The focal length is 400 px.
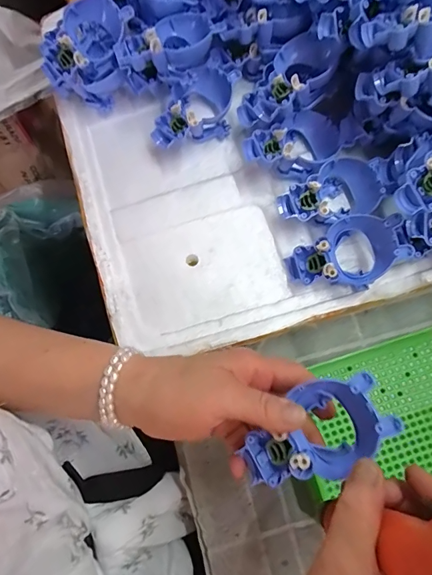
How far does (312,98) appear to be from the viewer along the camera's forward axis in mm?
375

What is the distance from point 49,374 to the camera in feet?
0.897

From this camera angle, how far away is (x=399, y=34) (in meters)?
0.284

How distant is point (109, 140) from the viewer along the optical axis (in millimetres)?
418

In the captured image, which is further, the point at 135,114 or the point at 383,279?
the point at 135,114

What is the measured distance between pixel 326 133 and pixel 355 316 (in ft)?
0.602

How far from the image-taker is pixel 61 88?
1.367 ft

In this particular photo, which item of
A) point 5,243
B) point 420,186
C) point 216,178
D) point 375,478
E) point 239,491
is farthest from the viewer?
point 5,243

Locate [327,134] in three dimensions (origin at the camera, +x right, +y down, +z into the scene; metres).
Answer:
(0.109, -0.151, 0.389)

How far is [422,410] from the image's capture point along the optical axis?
35.7cm

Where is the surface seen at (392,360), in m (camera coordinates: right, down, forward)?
(0.165, 0.068, 0.370)

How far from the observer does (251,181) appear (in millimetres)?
394

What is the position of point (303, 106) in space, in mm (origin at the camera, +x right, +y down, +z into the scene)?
(83, -173, 375)

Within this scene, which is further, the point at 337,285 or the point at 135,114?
the point at 135,114

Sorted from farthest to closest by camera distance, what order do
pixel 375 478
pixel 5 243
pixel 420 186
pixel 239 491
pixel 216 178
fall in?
pixel 5 243, pixel 216 178, pixel 239 491, pixel 420 186, pixel 375 478

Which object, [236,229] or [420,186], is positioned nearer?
[420,186]

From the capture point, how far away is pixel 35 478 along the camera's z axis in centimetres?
25.0

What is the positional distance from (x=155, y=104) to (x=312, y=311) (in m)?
0.271

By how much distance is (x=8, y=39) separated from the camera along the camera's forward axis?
2.210 ft

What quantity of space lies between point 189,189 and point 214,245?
6.5 cm

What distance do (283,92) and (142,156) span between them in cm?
15.2

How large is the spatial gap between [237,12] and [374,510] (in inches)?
16.76
